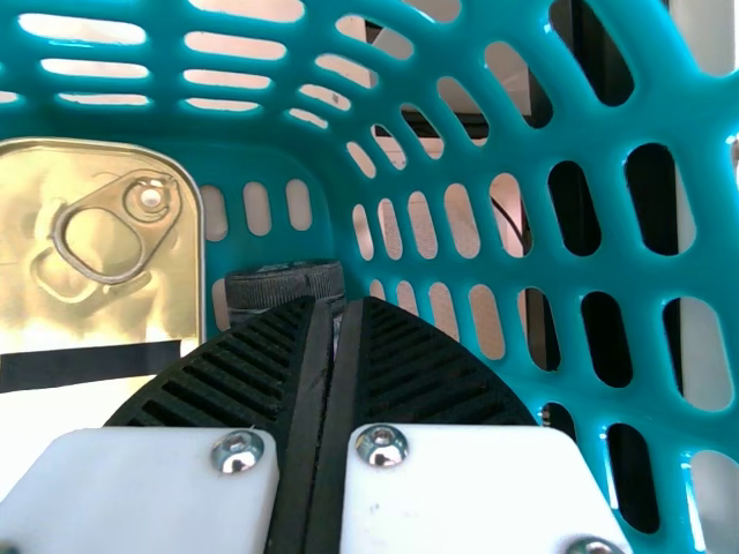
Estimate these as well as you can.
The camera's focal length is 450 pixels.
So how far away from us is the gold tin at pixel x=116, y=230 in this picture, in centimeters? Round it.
11 centimeters
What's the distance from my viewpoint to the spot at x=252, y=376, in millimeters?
91 millimeters
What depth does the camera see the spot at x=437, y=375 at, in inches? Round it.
4 inches
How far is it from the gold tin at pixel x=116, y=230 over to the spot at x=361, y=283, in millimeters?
93 millimeters
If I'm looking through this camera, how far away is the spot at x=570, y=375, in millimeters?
107 millimeters
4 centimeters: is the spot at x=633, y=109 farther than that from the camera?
Yes
